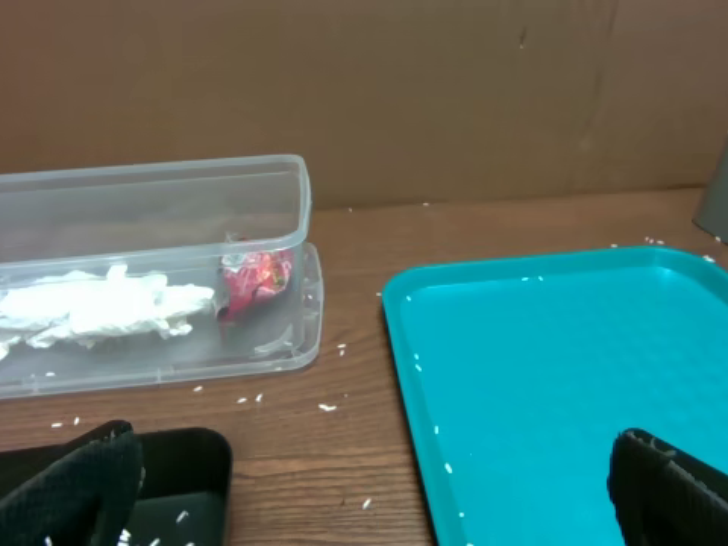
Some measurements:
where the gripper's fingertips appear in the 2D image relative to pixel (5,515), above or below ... Above.
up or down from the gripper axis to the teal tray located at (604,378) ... Down.
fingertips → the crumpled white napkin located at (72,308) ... 32 cm.
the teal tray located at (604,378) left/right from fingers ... Right: 16 cm.
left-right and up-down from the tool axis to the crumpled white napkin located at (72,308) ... Left: 21 cm and down: 10 cm.
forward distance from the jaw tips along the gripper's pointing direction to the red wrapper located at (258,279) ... 23 cm.
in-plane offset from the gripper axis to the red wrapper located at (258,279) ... Left: 8 cm and down: 8 cm.
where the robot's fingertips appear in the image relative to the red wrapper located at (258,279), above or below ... Below.
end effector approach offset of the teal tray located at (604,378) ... 21 cm.
